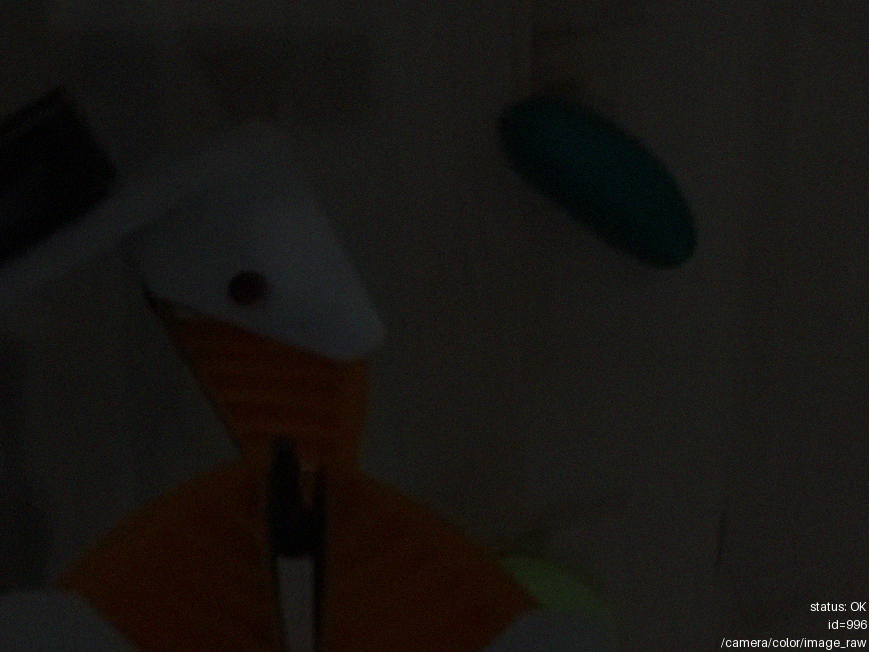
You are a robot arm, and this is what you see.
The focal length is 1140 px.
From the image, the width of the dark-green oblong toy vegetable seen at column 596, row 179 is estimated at 0.04 m.
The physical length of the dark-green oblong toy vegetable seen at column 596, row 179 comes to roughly 0.09 m.
